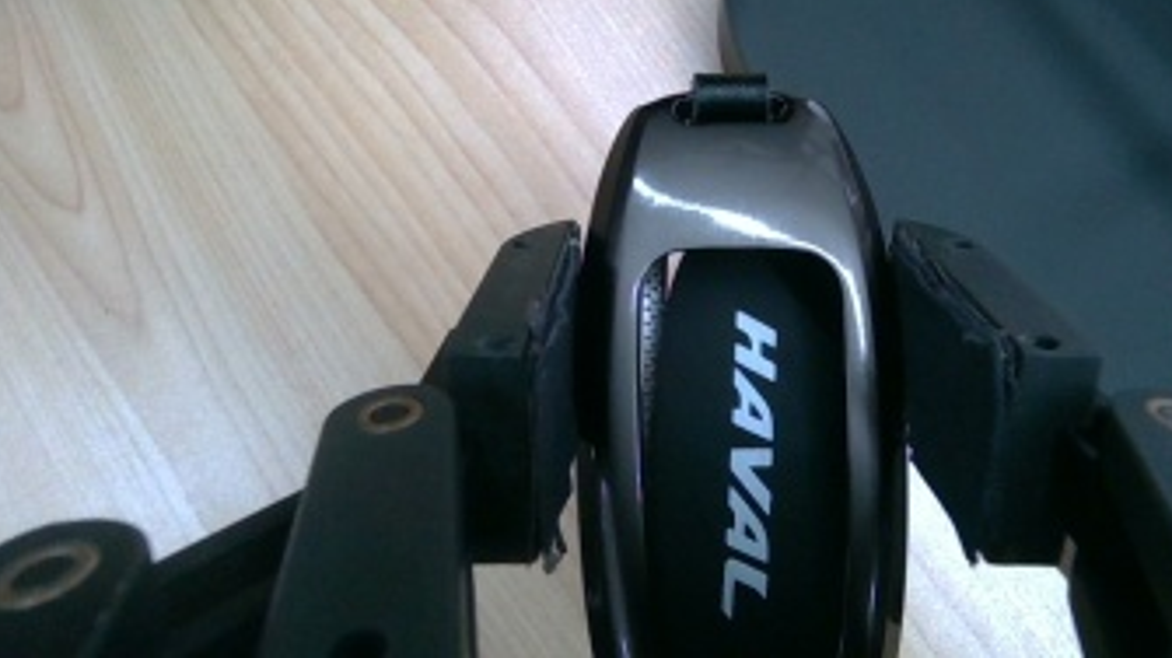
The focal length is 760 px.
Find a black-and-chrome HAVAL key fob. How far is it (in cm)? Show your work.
Position in the image: (739, 421)
Opposite edges: (579, 365), (876, 365)
Apparent size = 876 − 579 = 297 px
Actual size ≈ 3.4 cm
Distance from the camera = focal length × actual size ÷ apparent size = 760 × 3.4 ÷ 297 = 8.7 cm
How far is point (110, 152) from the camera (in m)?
0.22
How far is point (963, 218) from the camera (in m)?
0.21
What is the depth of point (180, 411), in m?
0.20
